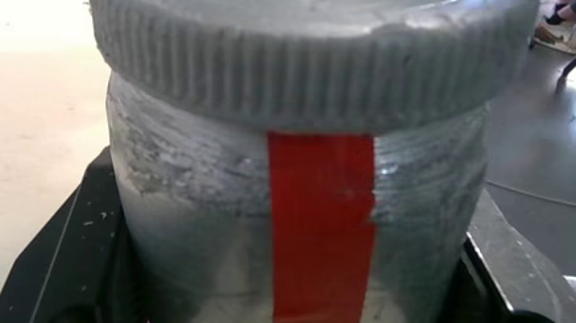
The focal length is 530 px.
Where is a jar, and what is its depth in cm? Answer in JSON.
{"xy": [295, 249], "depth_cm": 5.5}
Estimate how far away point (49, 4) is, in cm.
46.0
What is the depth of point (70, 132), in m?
0.296
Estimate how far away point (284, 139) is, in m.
0.052
